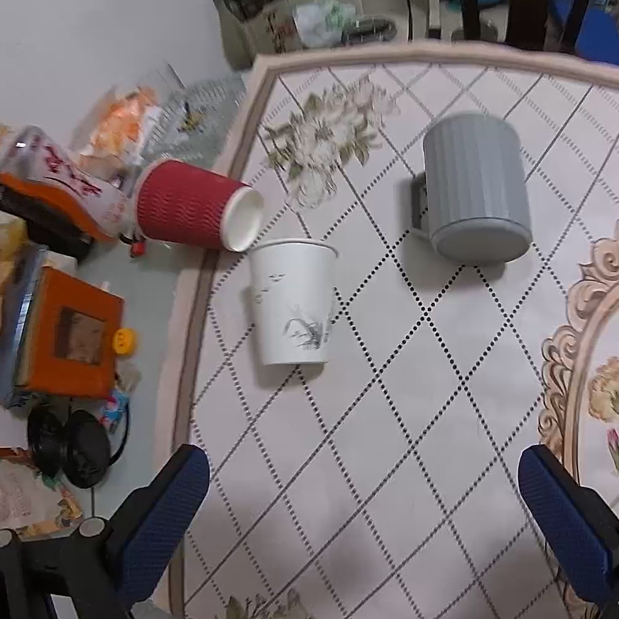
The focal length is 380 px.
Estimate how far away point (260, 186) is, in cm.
35.9
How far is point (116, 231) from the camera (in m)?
0.370
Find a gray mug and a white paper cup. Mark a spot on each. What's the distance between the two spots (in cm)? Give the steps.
Gray mug: pixel (479, 221), depth ≈ 23.9 cm
White paper cup: pixel (292, 273), depth ≈ 26.0 cm
Offset across the image ≈ 13.3 cm
Depth offset = 26.0 − 23.9 = 2.1 cm
Total distance = √(offset across the image² + depth offset²) = √(13.3² + 2.1²) = 13.5 cm
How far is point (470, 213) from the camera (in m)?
0.240
